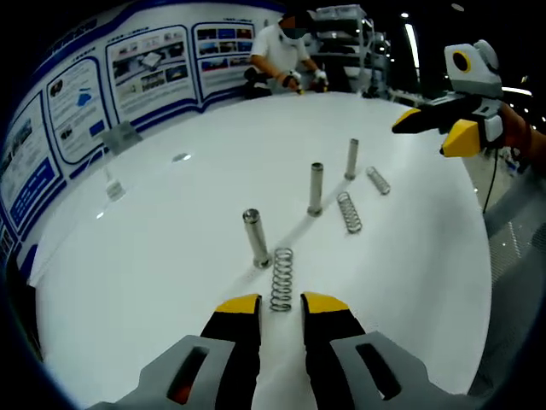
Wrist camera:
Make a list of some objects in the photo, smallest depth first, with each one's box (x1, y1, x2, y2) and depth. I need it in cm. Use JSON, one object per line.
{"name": "metal pin", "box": [242, 208, 272, 269], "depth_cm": 11.7}
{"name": "metal spring", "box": [270, 248, 293, 312], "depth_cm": 15.5}
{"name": "metal spring", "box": [337, 191, 363, 234], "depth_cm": 17.8}
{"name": "metal pin", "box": [307, 162, 323, 217], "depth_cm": 18.9}
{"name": "metal spring", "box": [366, 167, 391, 195], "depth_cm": 21.2}
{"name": "metal pin", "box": [345, 138, 358, 180], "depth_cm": 23.7}

